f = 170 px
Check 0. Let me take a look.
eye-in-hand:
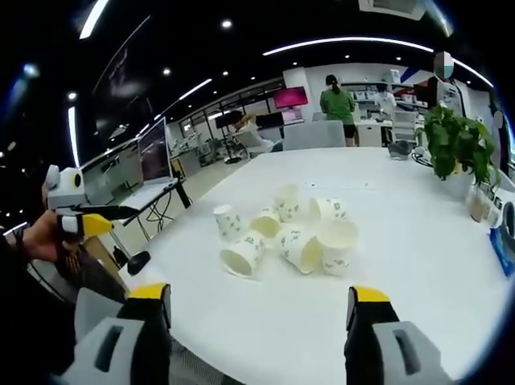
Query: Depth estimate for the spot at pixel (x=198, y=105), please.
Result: 4.69 m
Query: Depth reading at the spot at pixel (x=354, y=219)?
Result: 0.38 m
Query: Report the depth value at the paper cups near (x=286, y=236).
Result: 0.32 m
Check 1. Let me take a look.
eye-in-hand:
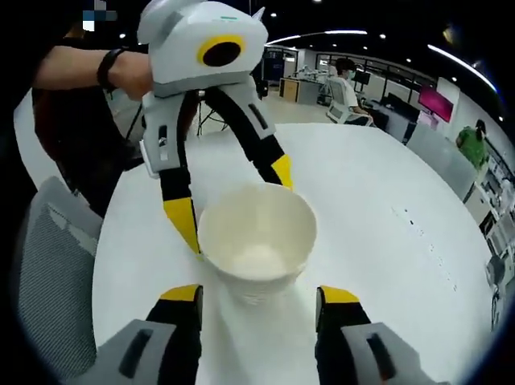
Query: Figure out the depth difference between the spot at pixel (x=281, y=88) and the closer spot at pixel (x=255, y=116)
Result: 3.86 m
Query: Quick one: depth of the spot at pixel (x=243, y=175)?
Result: 0.33 m
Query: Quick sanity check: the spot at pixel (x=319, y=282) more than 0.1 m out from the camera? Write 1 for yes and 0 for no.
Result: 1
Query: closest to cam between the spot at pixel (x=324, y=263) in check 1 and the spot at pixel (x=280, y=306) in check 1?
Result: The spot at pixel (x=280, y=306) in check 1
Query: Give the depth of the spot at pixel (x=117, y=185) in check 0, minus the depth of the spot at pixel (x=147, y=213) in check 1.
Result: 3.71 m
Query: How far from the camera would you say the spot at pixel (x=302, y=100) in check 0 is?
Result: 2.34 m
